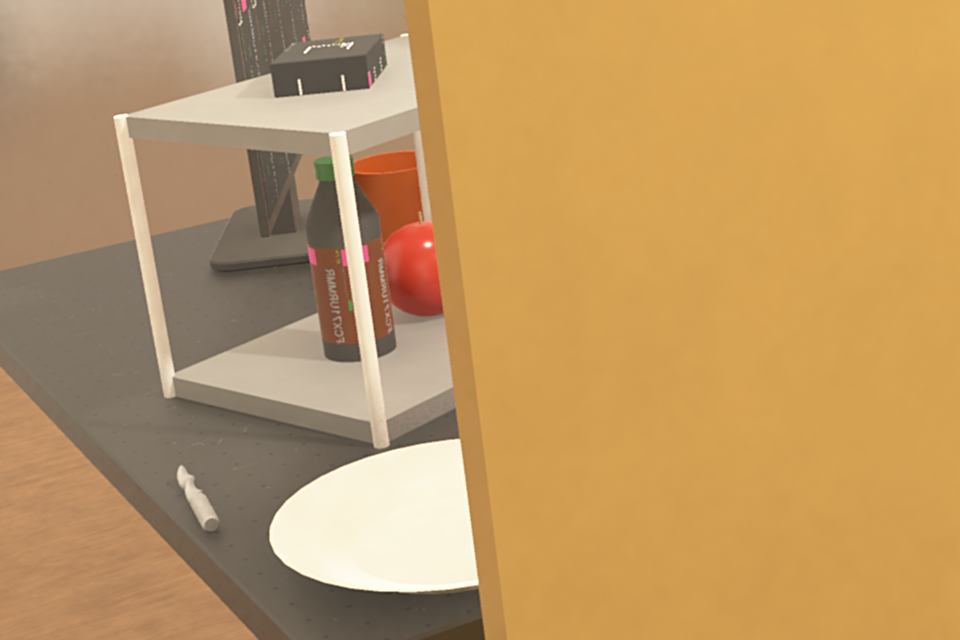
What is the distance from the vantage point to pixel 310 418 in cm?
128.6

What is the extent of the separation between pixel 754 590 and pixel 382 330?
0.664 meters

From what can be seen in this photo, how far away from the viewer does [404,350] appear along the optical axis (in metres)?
1.380

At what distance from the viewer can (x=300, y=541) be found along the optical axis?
1.066m

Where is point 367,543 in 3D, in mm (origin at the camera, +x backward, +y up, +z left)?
(-1082, -134, 68)

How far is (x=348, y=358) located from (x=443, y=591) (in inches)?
15.38

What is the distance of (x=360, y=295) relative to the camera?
3.947 ft

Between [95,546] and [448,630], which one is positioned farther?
[95,546]

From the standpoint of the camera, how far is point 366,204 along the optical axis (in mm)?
1349

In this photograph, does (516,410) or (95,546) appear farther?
(95,546)

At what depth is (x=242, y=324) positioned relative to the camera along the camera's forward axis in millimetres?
1547

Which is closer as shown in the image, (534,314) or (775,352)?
(534,314)

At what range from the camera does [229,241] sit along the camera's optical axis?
178.1cm

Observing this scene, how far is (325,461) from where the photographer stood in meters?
1.226

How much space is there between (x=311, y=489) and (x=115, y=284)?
2.153 feet

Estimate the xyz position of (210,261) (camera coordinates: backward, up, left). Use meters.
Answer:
(-1.724, 0.056, 0.258)

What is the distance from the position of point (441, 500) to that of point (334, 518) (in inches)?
2.77
